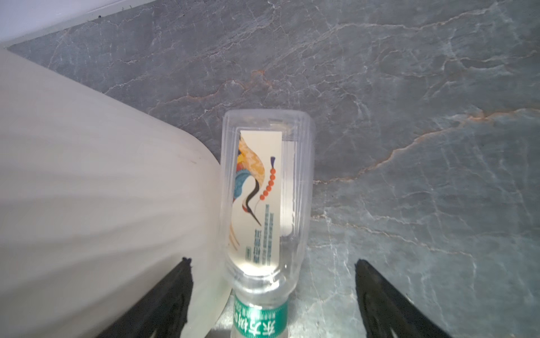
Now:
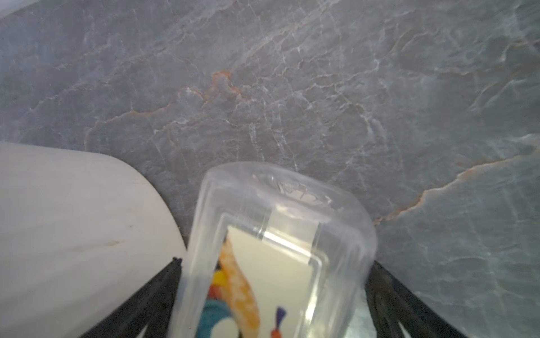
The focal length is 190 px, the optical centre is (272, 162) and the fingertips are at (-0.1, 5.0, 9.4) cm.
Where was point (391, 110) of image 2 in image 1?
[373, 98]
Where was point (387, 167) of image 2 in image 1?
[370, 135]
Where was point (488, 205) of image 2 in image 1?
[432, 158]
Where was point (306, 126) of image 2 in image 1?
[317, 108]
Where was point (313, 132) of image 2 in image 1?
[321, 112]
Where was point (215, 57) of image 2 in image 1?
[254, 59]
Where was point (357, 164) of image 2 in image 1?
[350, 133]
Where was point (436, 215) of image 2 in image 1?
[400, 165]
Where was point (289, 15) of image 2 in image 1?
[308, 35]
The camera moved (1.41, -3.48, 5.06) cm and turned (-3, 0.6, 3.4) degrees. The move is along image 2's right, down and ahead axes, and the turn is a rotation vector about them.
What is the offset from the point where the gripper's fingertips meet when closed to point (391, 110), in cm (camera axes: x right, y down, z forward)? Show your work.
In image 1: (373, 98)
Lens distortion: small, but non-square pixels can throw off triangulation
Depth ~ 9.9 cm
Right of the camera ~ 6.2 cm
Down from the camera ~ -2.5 cm
Offset = (right, down, depth) - fingertips = (6.2, -2.5, 9.9) - (-0.1, 5.0, 9.4) = (6.3, -7.5, 0.5) cm
Between the fingers? no
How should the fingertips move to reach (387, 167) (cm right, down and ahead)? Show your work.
In image 1: (370, 135)
Lens distortion: small
With the camera's turn undone = (370, 135) rotated by (3, -0.6, -3.4) degrees = (366, 119)
Disparity in y = 119 - 167 = -48 px
Pixels from centre = 119 - 162 = -43 px
Depth = (focal length * move down - pixels from centre * move ahead) / disparity = (190 * (-3.48) - (-43) * 5.06) / (-48) = (-661.2 - (-217.58)) / (-48) = -443.62 / (-48) = 9.2 cm
Right of the camera = (x - centre x) * depth / focal length = (387 - 272) * 9.2 / 190 = 5.6 cm
Down from the camera = (y - centre y) * depth / focal length = (167 - 162) * 9.2 / 190 = 0.2 cm
Offset = (right, down, depth) - fingertips = (5.6, 0.2, 9.2) - (-0.1, 5.0, 9.4) = (5.7, -4.8, -0.2) cm
Between the fingers? no
